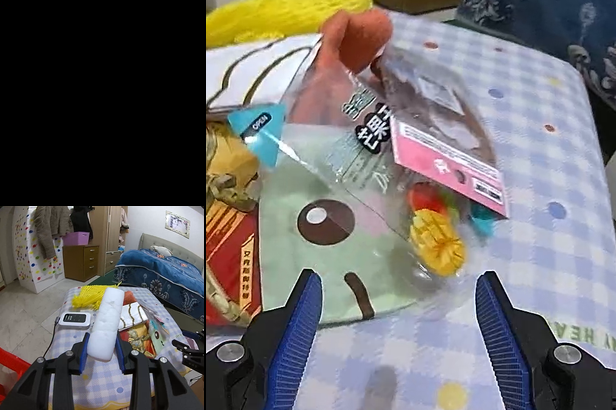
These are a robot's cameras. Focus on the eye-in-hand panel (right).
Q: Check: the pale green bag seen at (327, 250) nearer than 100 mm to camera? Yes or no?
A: No
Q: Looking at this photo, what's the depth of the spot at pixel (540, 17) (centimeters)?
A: 50.2 cm
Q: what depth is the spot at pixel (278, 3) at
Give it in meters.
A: 0.292 m
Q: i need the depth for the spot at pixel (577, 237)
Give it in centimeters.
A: 23.5 cm
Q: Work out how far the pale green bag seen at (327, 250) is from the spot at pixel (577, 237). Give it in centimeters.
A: 16.3 cm
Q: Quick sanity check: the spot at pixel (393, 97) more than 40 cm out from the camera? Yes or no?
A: No
